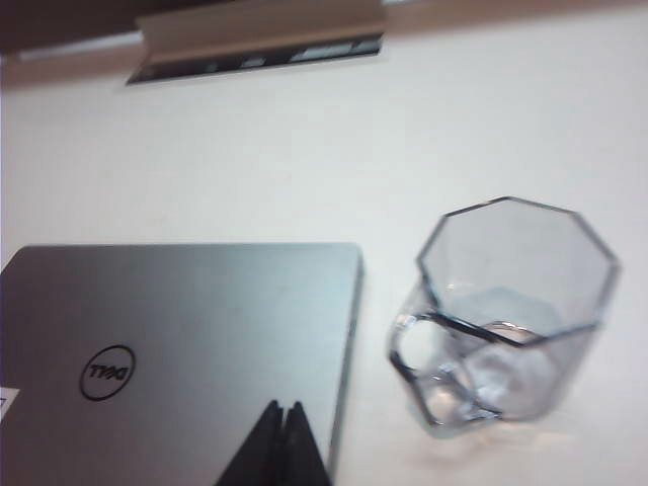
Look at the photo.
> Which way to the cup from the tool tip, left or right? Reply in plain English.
Horizontally, the cup is offset from the gripper to the right.
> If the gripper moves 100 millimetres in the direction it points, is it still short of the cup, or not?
yes
